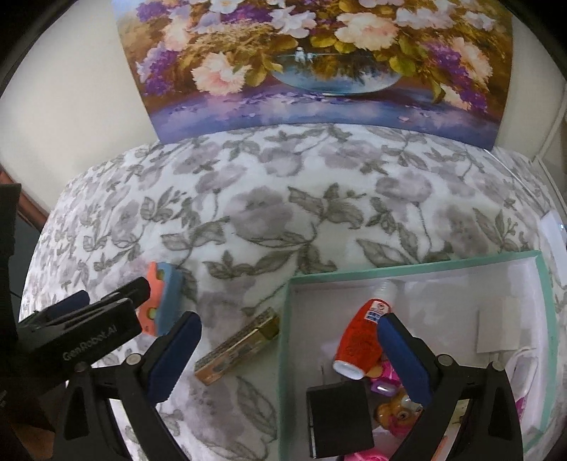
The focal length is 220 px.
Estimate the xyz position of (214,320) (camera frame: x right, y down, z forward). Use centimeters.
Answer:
(-6.2, 6.0, 17.4)

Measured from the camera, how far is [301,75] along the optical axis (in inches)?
8.55

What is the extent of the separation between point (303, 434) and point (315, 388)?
49 mm

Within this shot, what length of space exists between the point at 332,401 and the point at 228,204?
206mm

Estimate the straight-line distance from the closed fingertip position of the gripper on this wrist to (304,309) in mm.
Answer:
38

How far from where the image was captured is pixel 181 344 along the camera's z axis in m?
0.08

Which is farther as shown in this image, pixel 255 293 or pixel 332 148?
pixel 332 148

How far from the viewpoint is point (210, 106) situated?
0.865ft

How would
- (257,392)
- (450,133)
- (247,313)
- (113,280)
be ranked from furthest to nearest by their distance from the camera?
1. (450,133)
2. (113,280)
3. (247,313)
4. (257,392)

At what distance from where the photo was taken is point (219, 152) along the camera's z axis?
27.3 cm

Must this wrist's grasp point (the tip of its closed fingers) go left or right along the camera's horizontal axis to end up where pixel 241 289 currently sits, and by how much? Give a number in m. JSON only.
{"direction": "left", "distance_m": 0.040}

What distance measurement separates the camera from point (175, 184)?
10.24 inches

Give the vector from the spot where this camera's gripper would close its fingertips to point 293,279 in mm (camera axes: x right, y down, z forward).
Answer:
(3, -16, 20)

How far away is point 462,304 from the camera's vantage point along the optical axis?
14.2cm

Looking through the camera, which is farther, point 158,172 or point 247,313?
point 158,172

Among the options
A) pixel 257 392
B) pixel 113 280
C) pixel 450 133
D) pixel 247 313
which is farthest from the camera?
pixel 450 133

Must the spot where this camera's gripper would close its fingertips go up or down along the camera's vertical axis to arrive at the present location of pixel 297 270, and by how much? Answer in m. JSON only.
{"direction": "up", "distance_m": 0.019}

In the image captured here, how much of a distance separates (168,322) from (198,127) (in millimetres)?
297

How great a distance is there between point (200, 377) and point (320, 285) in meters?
0.12

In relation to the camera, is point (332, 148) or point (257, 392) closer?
point (257, 392)

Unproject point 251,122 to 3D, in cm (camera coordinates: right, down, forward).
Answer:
(-5.3, -19.1, 28.5)

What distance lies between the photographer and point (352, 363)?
0.11 metres

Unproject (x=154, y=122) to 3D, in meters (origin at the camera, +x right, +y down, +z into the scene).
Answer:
(-0.233, -0.223, 0.283)

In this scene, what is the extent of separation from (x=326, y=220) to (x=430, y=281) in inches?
4.29

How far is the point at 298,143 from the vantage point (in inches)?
10.08

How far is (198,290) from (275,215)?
100 millimetres

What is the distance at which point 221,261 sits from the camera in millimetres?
196
